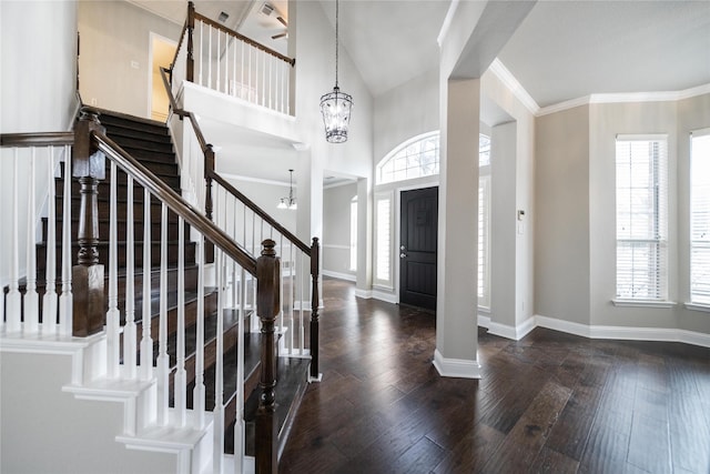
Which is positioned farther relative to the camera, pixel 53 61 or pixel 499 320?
pixel 499 320

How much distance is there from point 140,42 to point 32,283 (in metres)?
6.27

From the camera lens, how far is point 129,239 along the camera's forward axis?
1.16 meters

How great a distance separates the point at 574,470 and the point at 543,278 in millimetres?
2698

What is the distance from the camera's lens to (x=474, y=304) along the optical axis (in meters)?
2.45

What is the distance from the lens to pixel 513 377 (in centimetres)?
239

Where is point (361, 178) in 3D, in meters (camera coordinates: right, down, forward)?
(0.12, -1.13, 5.33)

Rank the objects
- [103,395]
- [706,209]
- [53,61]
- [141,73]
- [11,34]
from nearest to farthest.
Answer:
[103,395] → [11,34] → [53,61] → [706,209] → [141,73]

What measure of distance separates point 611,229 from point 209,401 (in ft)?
14.5

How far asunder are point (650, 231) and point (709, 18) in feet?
6.97

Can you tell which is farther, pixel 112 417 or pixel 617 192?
pixel 617 192

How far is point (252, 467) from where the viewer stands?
4.35 ft

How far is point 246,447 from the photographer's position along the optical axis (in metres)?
1.39

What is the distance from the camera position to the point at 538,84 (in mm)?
3150

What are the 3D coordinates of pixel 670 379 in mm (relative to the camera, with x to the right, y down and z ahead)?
(2706, 1218, 2373)

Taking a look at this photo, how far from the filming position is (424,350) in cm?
294

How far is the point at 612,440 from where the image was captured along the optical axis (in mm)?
1683

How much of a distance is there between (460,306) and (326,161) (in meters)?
3.17

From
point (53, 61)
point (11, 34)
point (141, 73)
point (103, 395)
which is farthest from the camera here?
point (141, 73)

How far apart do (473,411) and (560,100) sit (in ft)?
12.2

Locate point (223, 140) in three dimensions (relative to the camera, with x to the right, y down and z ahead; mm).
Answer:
(-2000, -1468, 4211)

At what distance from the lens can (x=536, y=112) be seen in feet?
12.1

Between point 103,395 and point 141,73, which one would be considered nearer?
point 103,395
